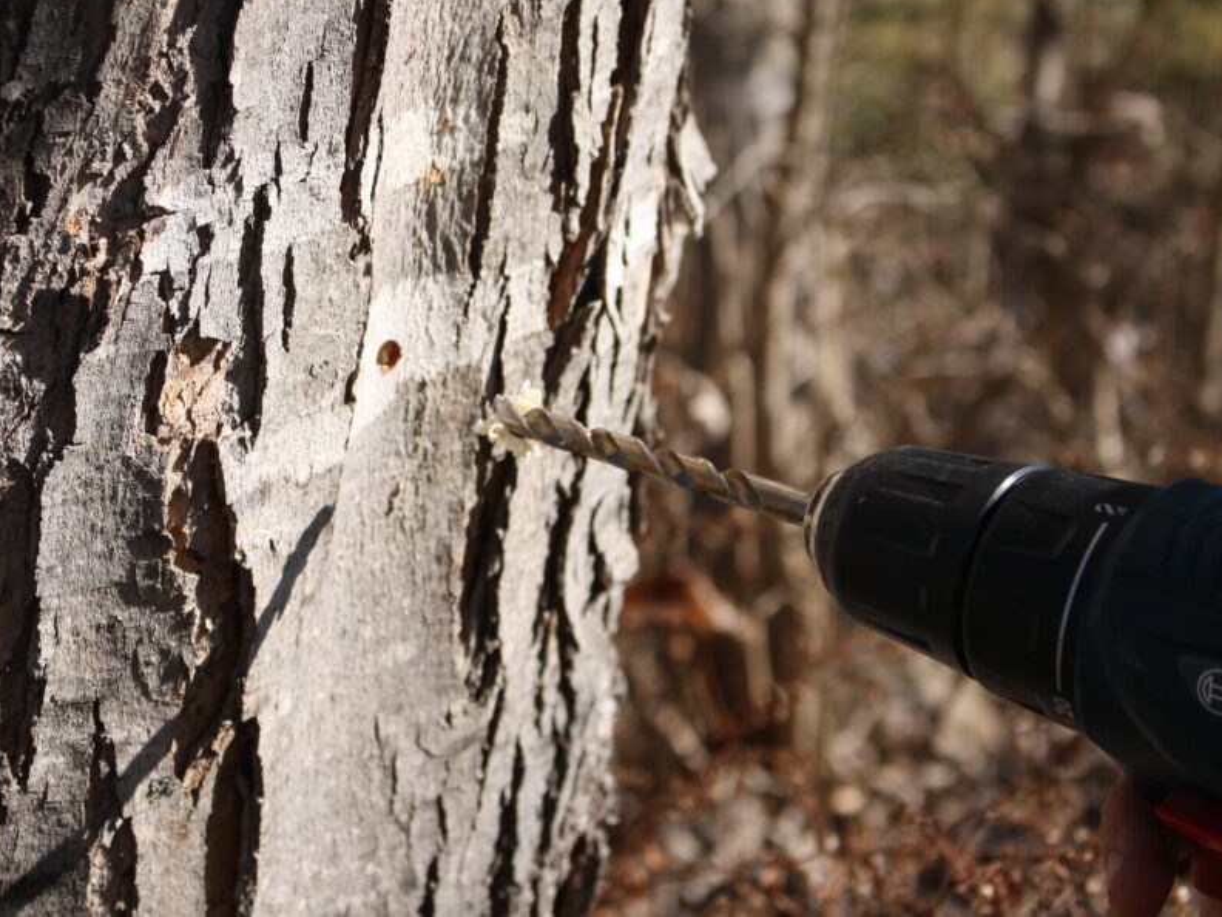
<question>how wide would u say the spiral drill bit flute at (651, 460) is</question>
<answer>0.7 centimetres.</answer>
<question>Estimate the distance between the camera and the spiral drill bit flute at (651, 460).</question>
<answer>44.7 centimetres.</answer>
